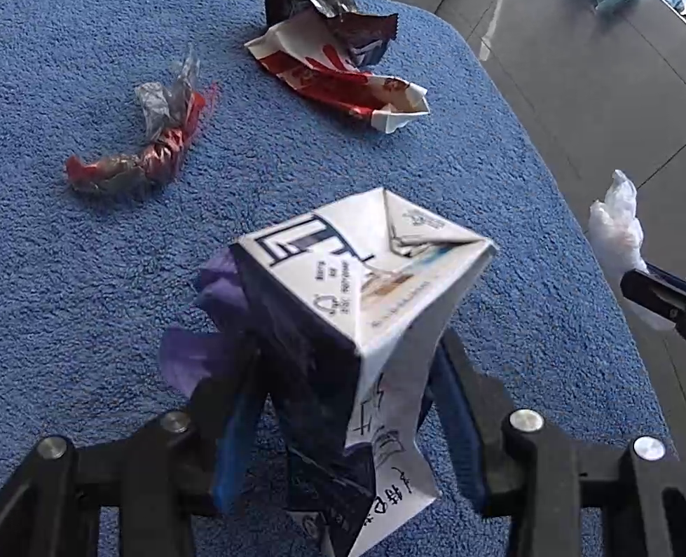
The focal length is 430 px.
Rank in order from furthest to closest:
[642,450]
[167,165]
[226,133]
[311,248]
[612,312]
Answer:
[612,312] → [226,133] → [167,165] → [311,248] → [642,450]

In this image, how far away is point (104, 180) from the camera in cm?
18.8

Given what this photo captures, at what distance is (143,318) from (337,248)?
129 millimetres

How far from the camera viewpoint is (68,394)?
15.4cm

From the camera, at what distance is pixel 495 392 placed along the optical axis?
90 millimetres

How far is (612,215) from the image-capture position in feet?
0.76

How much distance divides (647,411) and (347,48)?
0.38m

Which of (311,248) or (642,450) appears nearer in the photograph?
(642,450)

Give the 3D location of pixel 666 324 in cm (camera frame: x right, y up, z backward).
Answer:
(19.2, -3.4, -20.4)

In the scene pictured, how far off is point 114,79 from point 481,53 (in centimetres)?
98.2

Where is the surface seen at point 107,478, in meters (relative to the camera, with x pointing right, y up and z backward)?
(-0.045, -0.040, -0.068)

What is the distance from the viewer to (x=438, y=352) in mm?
105

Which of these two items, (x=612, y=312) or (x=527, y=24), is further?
(x=527, y=24)

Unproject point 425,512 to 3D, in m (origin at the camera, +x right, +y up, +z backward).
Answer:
(0.039, -0.117, -0.188)

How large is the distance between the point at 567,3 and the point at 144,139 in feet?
2.97

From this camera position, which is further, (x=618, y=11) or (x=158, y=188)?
(x=618, y=11)

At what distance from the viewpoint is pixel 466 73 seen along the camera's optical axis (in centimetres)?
40.6

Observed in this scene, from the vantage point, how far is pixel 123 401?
16.3 centimetres

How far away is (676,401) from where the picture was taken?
606 millimetres

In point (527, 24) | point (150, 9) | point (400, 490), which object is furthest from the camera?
point (527, 24)

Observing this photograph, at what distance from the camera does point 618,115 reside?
65.6cm

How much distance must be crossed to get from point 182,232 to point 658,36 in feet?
2.74
